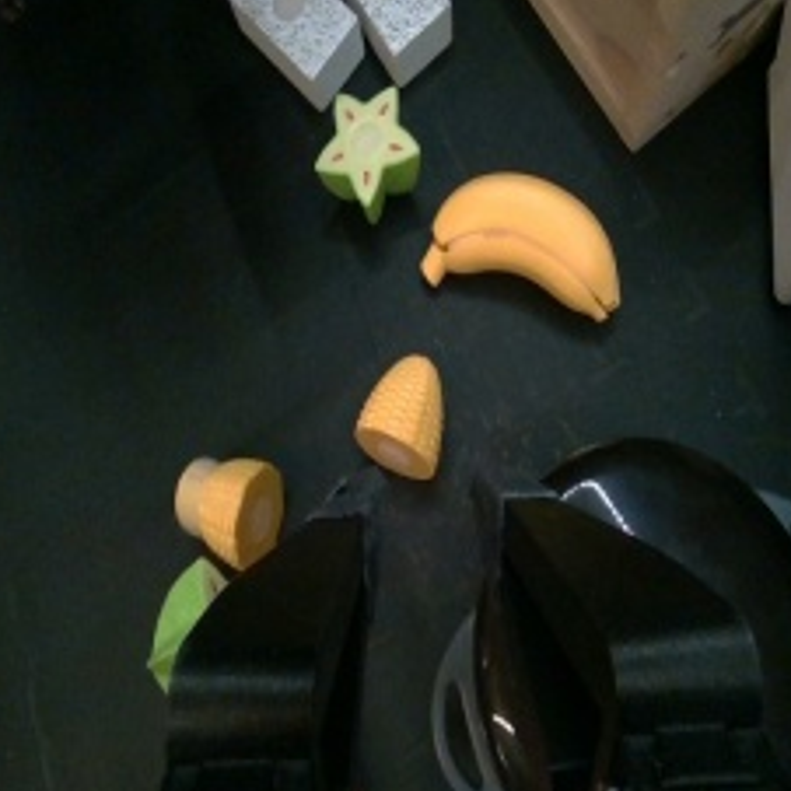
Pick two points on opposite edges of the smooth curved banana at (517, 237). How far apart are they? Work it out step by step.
Actual span ≈ 8.3 cm
Edge pixels: (434, 220), (612, 258)
Span in pixels = √((612 - 434)² + (258 - 220)²) = 182 px
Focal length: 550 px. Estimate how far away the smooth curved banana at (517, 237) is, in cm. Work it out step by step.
Depth = focal length × actual span / span in pixels = 550 × 8.3 / 182 = 25.1 cm
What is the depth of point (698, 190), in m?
0.27
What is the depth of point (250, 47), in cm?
32.5
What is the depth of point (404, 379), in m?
0.25
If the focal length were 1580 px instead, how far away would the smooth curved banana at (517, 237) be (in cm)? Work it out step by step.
Depth = focal length × actual span / span in pixels = 1580 × 8.3 / 182 = 72.1 cm
